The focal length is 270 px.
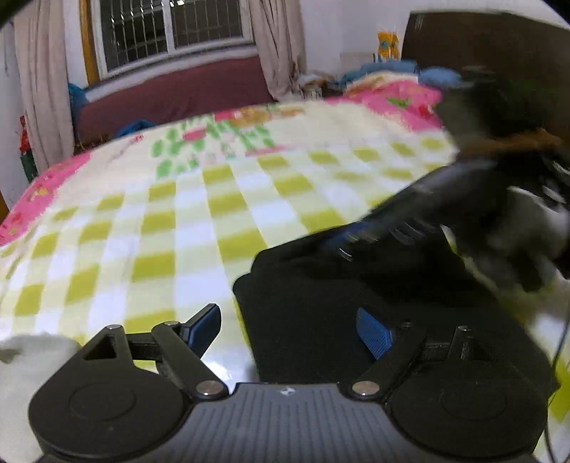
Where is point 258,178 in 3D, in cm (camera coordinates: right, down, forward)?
(-5.3, -11.6, 46.2)

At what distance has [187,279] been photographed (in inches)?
10.49

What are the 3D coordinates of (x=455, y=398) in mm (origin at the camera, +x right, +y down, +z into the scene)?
(41, 38, 48)

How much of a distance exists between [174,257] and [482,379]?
1.013 ft

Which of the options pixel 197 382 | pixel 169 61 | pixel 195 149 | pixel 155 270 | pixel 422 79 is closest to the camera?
pixel 197 382

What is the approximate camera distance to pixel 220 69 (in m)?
1.766

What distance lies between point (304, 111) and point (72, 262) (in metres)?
0.891

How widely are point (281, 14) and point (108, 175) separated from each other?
2.165 m

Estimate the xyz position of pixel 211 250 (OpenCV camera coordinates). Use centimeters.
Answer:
(-9.2, 0.7, 31.0)

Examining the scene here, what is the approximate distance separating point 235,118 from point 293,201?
668mm

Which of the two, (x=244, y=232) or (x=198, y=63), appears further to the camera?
(x=198, y=63)

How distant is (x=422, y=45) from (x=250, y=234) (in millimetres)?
1552

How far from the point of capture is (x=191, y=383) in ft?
0.197

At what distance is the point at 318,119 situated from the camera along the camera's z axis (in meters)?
0.816

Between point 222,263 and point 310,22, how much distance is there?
100.48 inches

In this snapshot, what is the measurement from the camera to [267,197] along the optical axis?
41.0 cm

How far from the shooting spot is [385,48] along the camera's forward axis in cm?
134.7

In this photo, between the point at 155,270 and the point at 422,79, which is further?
the point at 422,79

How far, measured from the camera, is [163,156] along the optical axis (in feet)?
2.067

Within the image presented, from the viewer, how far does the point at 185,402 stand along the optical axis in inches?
2.06

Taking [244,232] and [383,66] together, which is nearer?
[244,232]

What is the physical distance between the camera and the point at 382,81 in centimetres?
100.6

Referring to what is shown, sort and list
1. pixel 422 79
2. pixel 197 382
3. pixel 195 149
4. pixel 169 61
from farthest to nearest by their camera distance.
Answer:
pixel 169 61
pixel 422 79
pixel 195 149
pixel 197 382
